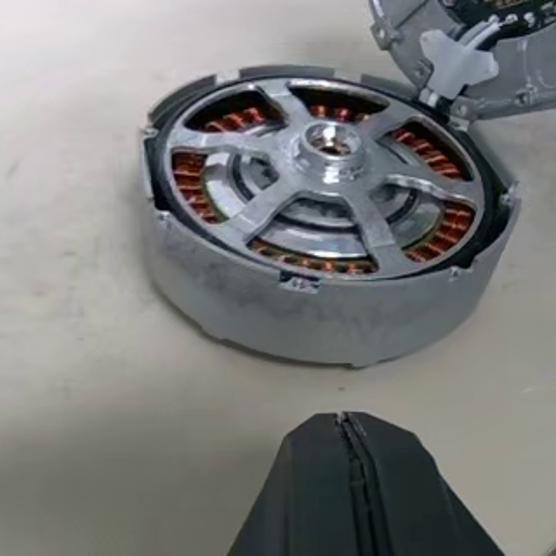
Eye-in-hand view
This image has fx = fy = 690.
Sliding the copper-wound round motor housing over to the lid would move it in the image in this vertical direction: up.
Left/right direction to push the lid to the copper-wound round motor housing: left.
